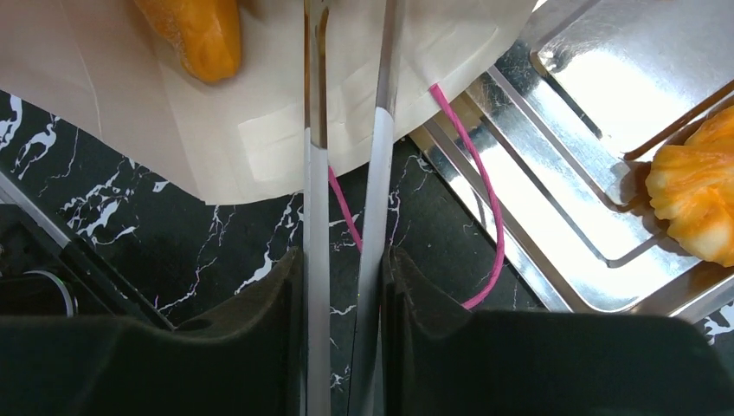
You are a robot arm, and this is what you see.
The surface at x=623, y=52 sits 8 in from the camera.
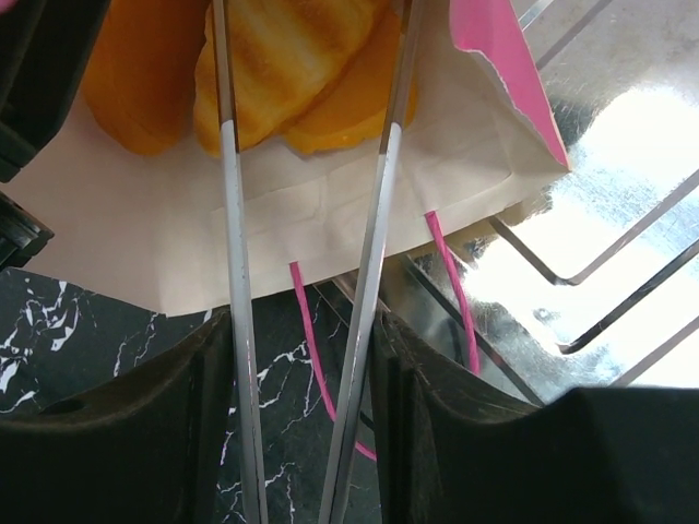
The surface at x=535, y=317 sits 9 in from the camera.
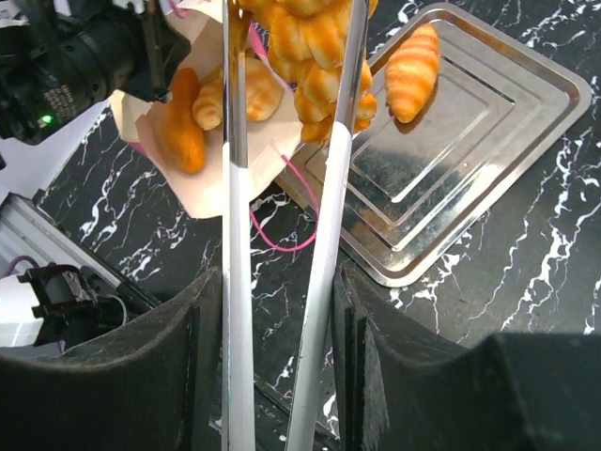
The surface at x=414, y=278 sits 19 in from the camera.
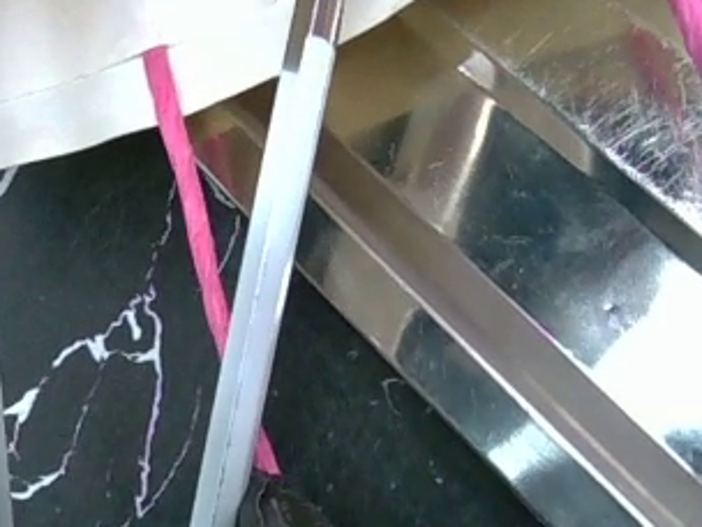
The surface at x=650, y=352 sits 6 in from the camera.
